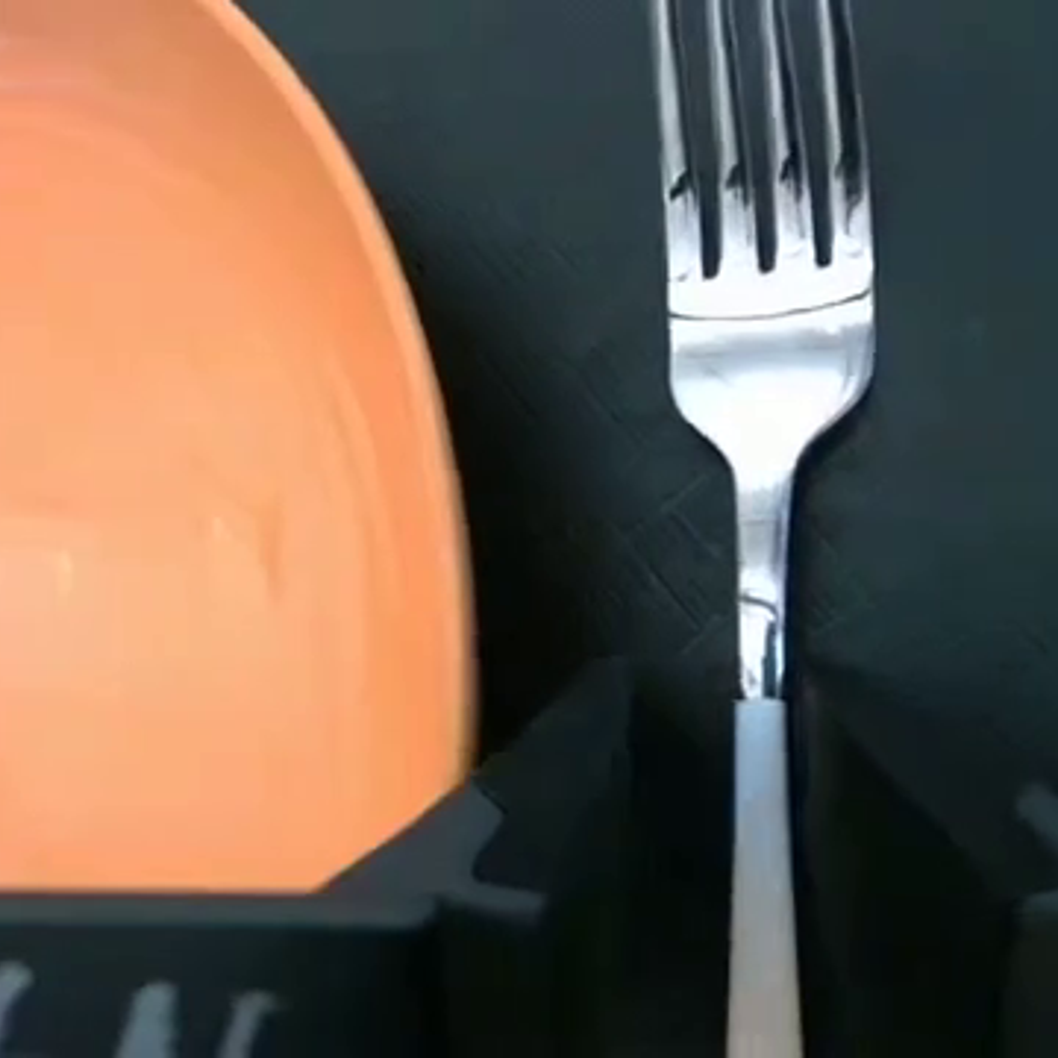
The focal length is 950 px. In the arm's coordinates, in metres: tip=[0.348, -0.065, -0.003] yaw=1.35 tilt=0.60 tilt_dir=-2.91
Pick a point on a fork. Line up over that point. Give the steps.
Fork: at (765, 295)
Where the gripper would land: (715, 694)
Error right in the image ≈ 0.007 m
Error up in the image ≈ 0.049 m
Image right, in the arm's axes = (cos(yaw), sin(yaw)) = (cos(1.35), sin(1.35)) = (0.219, 0.976)
Image up, in the arm's axes = (-sin(yaw), cos(yaw)) = (-0.976, 0.219)
Move = error right × image right + error up × image up = 0.007 × (0.219, 0.976) + 0.049 × (-0.976, 0.219) = (-0.046, 0.018) m
New position = tip + move = (0.348, -0.065) + (-0.046, 0.018) = (0.302, -0.047) m
Length of the move = √((-0.046)² + 0.018²) = 0.049 m
Already lined up (within 0.02 m)? 0.049 ≥ 0.02, so no
